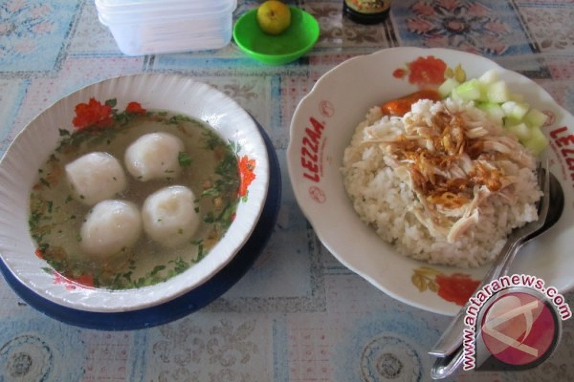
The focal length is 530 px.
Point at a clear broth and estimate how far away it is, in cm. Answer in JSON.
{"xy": [146, 252], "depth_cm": 39.4}
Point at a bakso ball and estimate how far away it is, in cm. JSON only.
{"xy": [110, 228], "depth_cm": 39.0}
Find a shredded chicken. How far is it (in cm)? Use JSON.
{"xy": [451, 166], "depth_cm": 41.5}
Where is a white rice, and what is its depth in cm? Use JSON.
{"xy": [402, 199], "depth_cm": 41.8}
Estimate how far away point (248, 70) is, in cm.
55.3
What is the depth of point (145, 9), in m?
0.53
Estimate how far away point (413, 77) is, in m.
0.48
